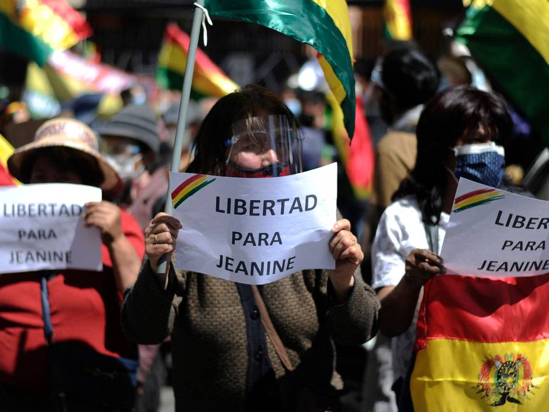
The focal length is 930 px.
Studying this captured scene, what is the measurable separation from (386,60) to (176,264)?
7.98 ft

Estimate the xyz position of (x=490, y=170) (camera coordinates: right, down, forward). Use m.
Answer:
(0.74, -0.12, 3.17)

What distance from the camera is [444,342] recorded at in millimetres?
2900

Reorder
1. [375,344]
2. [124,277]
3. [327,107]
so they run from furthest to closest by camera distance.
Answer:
[327,107], [375,344], [124,277]

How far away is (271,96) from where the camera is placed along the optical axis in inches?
116

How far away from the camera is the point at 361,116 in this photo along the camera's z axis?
7.42 metres

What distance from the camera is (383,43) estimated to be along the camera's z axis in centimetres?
757

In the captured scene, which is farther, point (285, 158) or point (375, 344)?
point (375, 344)

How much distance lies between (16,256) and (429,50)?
15.6 m

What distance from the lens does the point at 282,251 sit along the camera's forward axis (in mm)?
2709

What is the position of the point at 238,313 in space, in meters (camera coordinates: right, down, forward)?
(-0.11, 0.34, 2.91)

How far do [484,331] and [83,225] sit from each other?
1.54 meters

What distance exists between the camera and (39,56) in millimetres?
6264

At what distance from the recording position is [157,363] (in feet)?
16.2

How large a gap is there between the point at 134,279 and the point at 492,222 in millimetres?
1343

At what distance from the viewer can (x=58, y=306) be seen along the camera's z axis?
3.52 meters

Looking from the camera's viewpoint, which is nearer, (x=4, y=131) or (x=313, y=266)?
(x=313, y=266)

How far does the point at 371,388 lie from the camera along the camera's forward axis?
443 cm

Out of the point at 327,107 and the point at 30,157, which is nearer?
the point at 30,157

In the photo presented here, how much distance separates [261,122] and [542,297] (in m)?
1.06

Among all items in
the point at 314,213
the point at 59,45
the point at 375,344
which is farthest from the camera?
the point at 59,45

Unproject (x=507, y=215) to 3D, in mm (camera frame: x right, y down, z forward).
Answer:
(715, 28, 2850)

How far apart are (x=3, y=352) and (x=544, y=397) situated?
1974 mm
